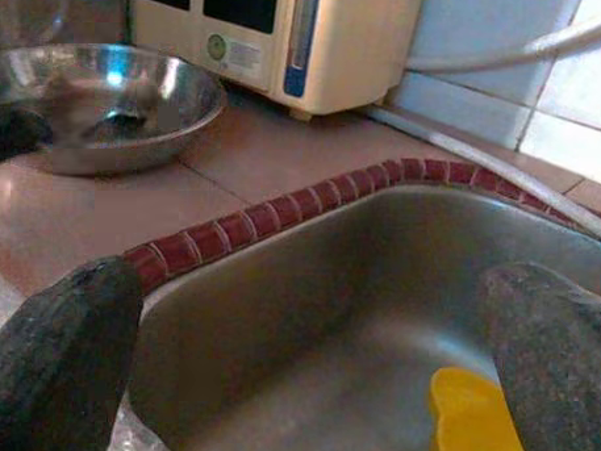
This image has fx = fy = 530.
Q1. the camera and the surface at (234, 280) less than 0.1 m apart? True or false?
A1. false

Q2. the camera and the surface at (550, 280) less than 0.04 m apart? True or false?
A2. false

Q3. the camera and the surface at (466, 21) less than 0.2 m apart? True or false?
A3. false

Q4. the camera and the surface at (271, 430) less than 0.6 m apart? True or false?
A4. true

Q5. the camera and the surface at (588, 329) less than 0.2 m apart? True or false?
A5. true

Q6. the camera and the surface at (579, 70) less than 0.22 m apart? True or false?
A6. false

